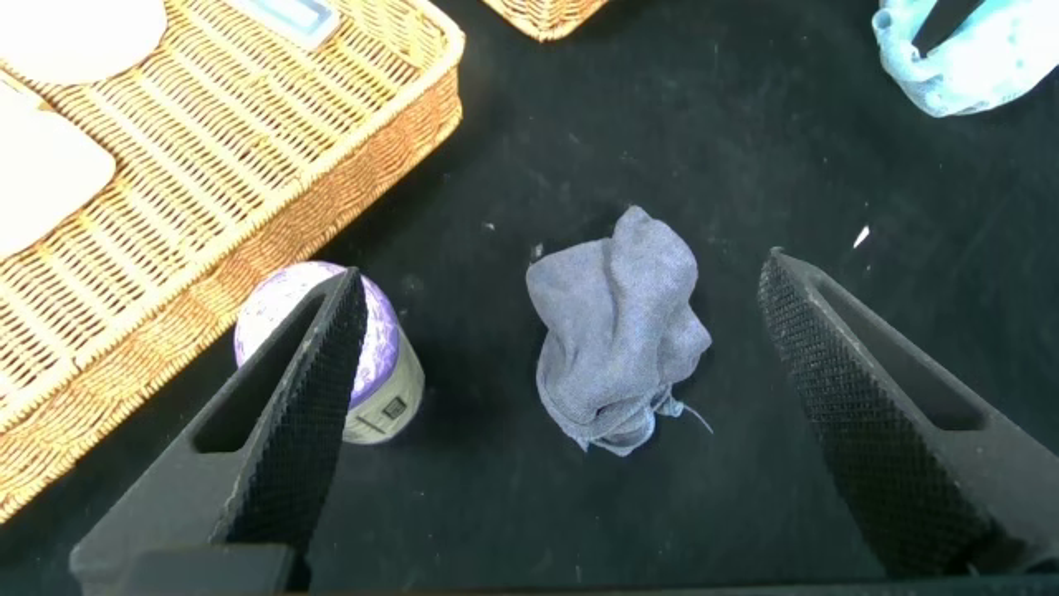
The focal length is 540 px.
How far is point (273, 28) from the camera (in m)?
0.372
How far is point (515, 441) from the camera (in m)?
0.302
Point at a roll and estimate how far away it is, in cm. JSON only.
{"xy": [383, 394], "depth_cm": 22.0}
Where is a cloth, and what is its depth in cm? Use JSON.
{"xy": [621, 331], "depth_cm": 26.9}
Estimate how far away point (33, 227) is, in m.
0.311
